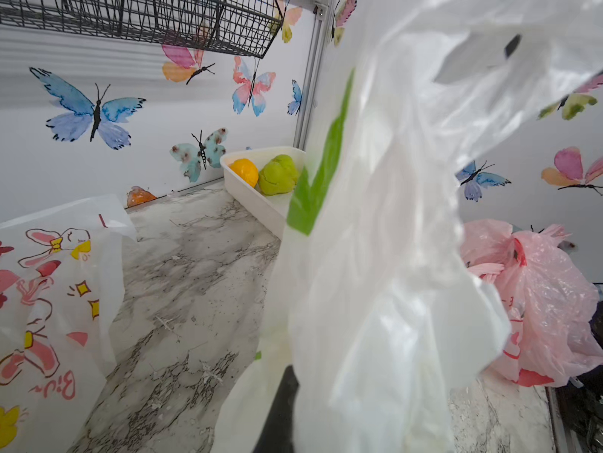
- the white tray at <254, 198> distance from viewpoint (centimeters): 49.0
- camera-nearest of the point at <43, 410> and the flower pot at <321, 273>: Flower pot not found
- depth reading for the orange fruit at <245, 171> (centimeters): 55.0
